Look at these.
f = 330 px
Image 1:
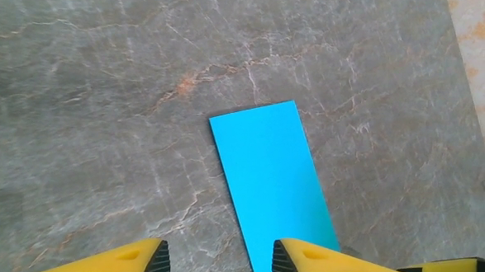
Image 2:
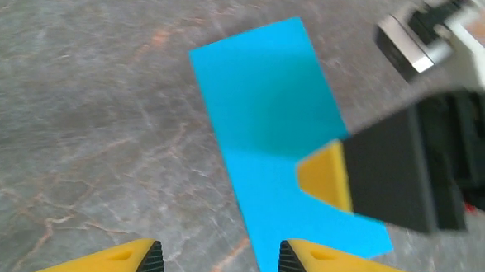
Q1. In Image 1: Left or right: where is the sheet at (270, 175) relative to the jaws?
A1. right

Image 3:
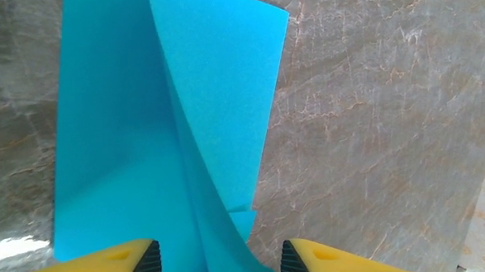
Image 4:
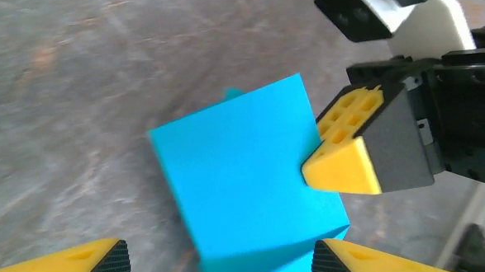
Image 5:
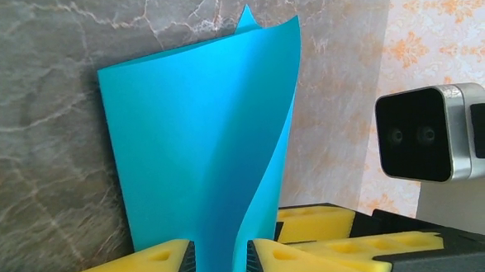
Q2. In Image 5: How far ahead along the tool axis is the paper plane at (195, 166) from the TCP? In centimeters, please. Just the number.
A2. 1.2

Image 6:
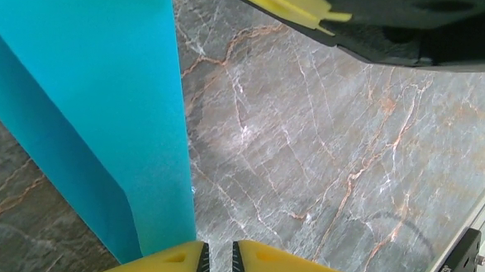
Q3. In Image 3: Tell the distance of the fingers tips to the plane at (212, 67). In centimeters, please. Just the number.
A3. 7.2

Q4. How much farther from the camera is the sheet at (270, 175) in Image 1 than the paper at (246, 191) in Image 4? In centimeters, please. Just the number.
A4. 6.3

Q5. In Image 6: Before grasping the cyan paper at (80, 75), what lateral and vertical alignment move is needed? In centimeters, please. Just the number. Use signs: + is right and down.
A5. -3.1, -5.2

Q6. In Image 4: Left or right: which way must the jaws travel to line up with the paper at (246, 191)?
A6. right

